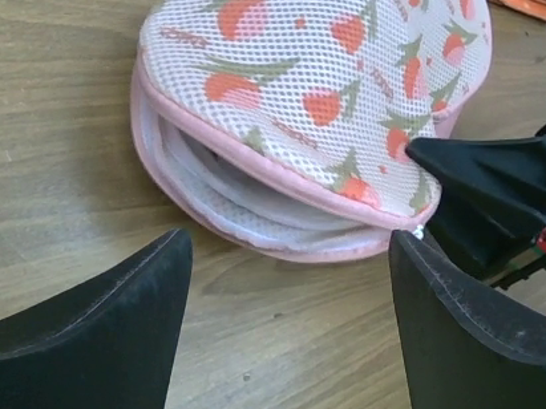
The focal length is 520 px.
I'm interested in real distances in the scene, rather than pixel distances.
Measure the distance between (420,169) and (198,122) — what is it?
12.6 cm

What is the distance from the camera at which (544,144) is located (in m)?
0.269

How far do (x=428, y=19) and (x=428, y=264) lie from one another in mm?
238

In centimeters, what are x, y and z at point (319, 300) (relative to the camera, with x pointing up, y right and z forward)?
(-5.5, 2.7, 30.1)

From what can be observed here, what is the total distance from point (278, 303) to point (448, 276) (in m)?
0.187

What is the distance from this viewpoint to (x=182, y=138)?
215 mm

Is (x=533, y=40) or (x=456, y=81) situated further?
(x=533, y=40)

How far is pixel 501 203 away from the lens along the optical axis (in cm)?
25.8

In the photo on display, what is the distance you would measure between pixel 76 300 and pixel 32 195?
0.483ft

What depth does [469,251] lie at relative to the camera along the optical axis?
0.928 ft

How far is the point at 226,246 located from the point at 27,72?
4.86 inches

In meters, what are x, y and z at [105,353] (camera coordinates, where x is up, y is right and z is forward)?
(-0.025, -0.028, 0.092)

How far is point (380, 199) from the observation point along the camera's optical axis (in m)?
0.227

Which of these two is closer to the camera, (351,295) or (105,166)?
(105,166)

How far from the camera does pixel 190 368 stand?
9.84 inches

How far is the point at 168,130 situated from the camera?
214mm

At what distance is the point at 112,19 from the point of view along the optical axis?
265 millimetres

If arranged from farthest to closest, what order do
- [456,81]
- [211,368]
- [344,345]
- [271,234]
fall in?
1. [456,81]
2. [344,345]
3. [211,368]
4. [271,234]

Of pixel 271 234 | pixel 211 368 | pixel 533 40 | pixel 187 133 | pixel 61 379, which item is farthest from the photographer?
pixel 533 40

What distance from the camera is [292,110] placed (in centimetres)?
21.7

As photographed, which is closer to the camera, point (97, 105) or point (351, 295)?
point (97, 105)

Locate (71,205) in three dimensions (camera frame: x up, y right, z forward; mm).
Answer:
(0, -88, 235)

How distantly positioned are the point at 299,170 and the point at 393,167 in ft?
0.218
